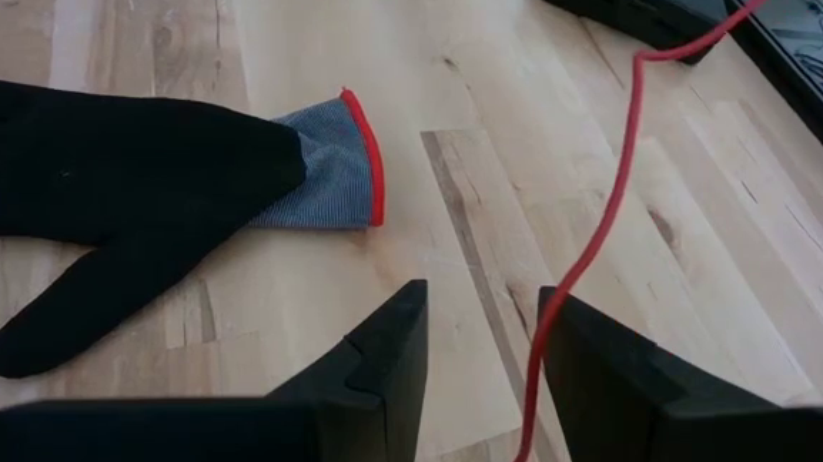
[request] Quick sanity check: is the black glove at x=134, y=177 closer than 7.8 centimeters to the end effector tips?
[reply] No.
